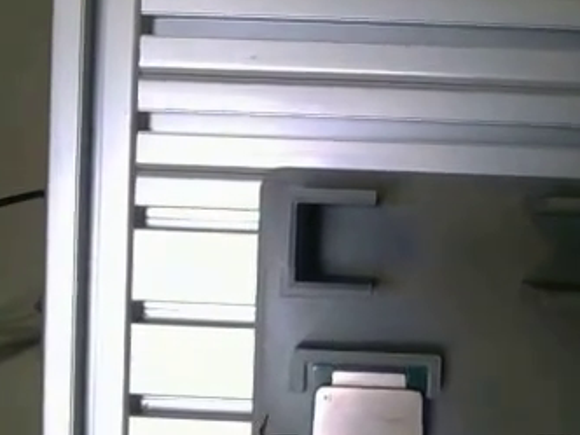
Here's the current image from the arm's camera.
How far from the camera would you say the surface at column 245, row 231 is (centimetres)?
roughly 29.1 centimetres
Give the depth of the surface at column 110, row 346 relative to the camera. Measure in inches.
roughly 11.7 inches
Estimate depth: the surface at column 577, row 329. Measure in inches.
roughly 10.5 inches
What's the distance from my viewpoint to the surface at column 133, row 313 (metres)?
roughly 0.297 metres
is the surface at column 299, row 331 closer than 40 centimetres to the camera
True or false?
true
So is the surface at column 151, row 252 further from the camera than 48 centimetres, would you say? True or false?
false
